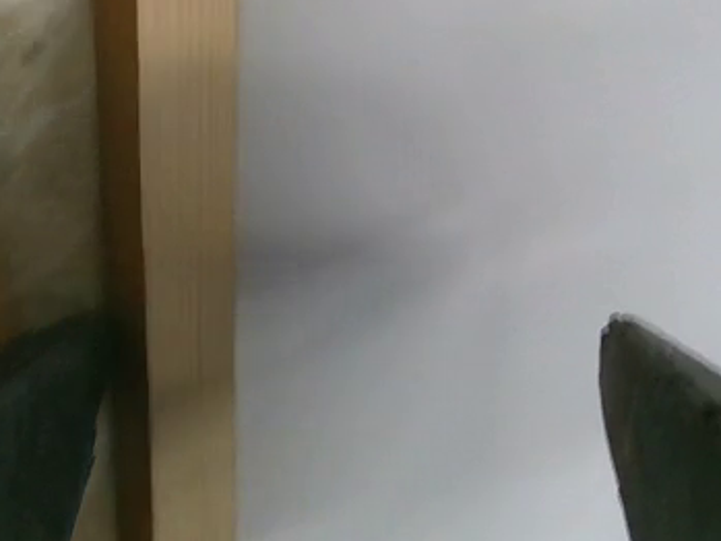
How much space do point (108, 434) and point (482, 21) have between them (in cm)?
10.3

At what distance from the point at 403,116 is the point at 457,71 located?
15 mm

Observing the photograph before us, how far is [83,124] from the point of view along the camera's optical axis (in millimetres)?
140

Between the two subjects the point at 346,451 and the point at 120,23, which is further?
the point at 346,451

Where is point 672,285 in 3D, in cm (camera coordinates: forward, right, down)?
(24.0, 8.5, 0.4)

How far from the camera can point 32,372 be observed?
0.12 m

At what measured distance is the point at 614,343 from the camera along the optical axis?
139 millimetres

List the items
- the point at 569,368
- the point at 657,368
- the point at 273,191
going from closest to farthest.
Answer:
1. the point at 657,368
2. the point at 273,191
3. the point at 569,368

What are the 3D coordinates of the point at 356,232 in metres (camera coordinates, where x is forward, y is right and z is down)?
(0.176, -0.001, -0.008)

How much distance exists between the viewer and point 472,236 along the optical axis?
0.635ft

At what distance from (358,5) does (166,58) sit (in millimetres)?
44

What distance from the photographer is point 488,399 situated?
0.22 meters

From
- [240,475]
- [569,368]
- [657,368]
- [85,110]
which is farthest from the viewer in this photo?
[569,368]

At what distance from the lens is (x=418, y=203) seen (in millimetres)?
182

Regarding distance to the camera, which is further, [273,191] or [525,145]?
[525,145]

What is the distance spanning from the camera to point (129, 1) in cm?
12.4

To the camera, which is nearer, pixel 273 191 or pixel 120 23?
pixel 120 23

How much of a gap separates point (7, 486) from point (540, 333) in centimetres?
13.5

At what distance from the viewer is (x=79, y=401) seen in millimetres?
141

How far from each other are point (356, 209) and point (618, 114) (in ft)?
0.24

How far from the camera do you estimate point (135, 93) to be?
12.9 cm

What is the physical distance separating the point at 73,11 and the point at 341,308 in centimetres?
7.8

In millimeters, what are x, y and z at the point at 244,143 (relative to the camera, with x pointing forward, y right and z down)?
(155, -20, -22)
